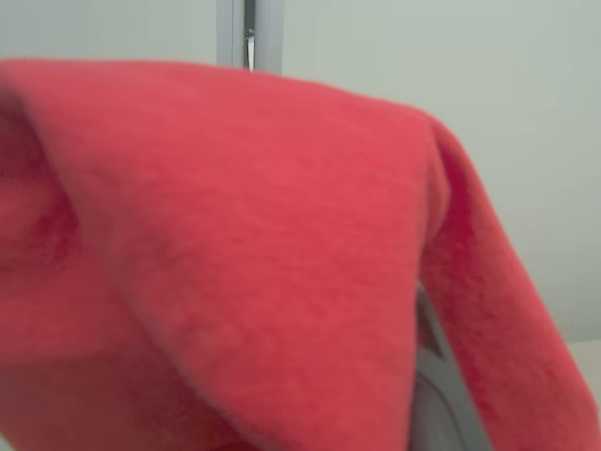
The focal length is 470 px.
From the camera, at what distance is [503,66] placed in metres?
0.689

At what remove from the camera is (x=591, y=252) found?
846 mm

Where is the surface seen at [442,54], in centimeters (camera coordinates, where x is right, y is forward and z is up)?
(20.4, 66.6, 24.7)

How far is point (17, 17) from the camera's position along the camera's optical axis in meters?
0.561

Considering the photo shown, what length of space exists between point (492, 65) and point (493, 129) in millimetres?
97

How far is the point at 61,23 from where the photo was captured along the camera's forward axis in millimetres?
571

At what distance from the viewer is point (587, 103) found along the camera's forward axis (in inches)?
29.02

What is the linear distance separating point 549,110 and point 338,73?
1.202ft

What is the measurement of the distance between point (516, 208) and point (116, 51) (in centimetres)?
63.3

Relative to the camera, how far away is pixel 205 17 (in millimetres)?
598

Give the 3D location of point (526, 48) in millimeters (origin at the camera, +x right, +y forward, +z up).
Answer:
(344, 686, 275)

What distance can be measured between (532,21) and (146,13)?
530 millimetres

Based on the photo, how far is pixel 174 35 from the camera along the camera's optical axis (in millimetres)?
596

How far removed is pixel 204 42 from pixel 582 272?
78.7 cm

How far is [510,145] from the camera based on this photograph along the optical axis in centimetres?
73.3

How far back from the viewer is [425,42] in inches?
25.81

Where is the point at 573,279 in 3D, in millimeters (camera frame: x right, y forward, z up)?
(548, 857, -106)
